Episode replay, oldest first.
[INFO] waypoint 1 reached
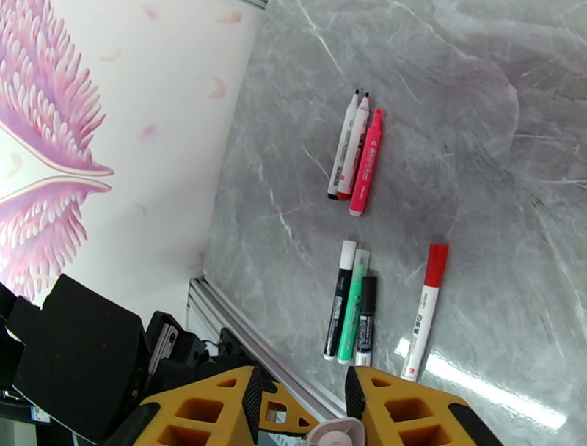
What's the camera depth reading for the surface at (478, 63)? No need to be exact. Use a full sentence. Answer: The picture puts the surface at (478, 63) at a depth of 23 centimeters.
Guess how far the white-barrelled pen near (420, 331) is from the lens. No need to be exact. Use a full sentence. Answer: The white-barrelled pen near (420, 331) lies at roughly 26 centimeters from the camera.
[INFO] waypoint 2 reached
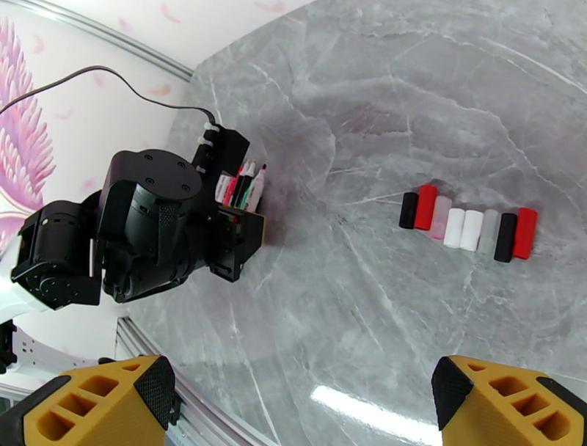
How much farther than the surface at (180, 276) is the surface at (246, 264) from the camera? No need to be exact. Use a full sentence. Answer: The distance from the camera to the surface at (246, 264) exceeds that to the surface at (180, 276) by 14 centimeters.
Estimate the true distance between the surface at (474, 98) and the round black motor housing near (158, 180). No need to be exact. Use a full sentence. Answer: The estimated distance from the round black motor housing near (158, 180) to the surface at (474, 98) is 29 centimeters.
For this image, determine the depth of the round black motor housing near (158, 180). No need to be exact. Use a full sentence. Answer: The estimated depth of the round black motor housing near (158, 180) from the camera is 19 centimeters.
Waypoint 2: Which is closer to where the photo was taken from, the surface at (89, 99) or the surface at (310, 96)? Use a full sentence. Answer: Between the surface at (310, 96) and the surface at (89, 99), the nearer to the camera turns out to be the surface at (310, 96).
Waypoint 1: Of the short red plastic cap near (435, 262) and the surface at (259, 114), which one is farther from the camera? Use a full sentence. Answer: In terms of distance to the camera, between the surface at (259, 114) and the short red plastic cap near (435, 262) the larger belongs to the surface at (259, 114).
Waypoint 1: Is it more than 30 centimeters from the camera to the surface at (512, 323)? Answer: no
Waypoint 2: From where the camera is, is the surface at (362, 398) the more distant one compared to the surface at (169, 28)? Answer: no
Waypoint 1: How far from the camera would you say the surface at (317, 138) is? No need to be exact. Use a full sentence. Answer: From the lens, the surface at (317, 138) is about 41 centimeters away.
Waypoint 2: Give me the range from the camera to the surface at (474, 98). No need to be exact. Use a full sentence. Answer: The distance from the camera to the surface at (474, 98) is 25 centimeters.
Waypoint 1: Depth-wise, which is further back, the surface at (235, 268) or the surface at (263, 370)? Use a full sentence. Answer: From the camera's viewpoint, the farther of the surface at (235, 268) and the surface at (263, 370) is the surface at (235, 268).
